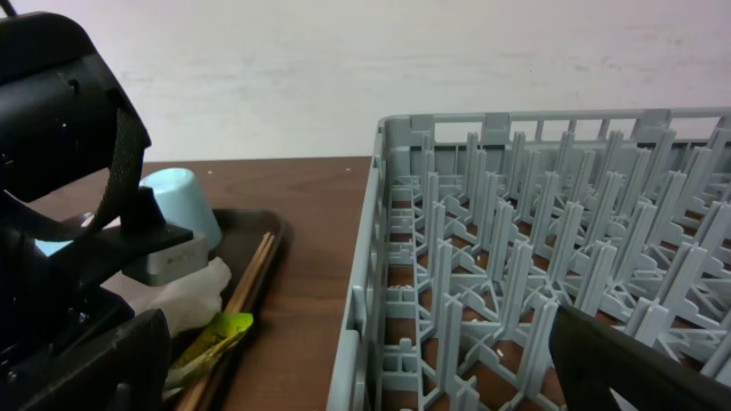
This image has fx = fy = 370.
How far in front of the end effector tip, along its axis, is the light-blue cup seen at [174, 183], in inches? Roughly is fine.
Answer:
About 11 inches.
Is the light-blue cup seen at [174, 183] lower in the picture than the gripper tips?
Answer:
No.
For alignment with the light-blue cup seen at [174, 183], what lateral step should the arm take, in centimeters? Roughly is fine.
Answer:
19 centimeters to the left.
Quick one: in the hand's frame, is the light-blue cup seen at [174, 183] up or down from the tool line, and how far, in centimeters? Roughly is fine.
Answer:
6 centimeters down.
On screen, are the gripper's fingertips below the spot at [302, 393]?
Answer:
No.
